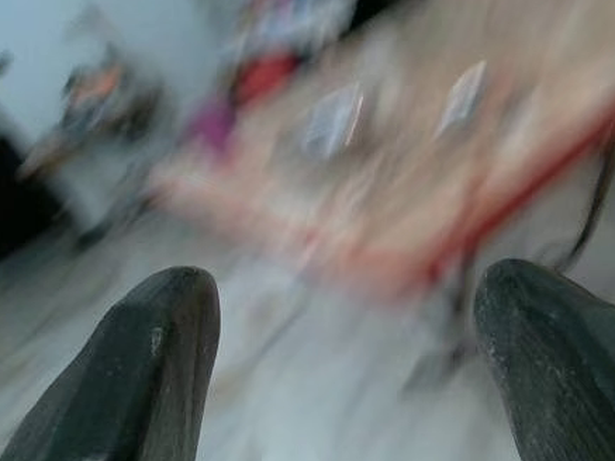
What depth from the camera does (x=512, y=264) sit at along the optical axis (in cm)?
9.7

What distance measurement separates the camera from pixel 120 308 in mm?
80

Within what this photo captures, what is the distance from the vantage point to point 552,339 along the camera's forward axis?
0.08 metres

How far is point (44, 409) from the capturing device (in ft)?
0.23

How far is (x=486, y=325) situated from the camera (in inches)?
4.03

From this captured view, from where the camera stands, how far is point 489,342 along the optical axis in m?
0.10

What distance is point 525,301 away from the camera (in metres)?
0.08
